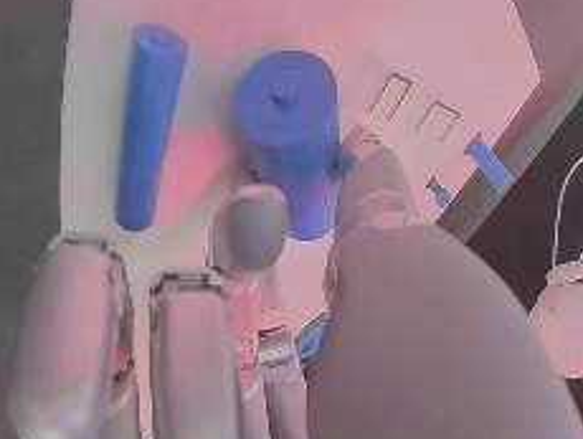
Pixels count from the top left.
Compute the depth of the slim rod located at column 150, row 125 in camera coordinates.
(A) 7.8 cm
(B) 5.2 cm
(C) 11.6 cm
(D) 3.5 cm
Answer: A
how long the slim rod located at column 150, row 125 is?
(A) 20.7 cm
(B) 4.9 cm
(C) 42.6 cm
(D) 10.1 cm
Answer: B
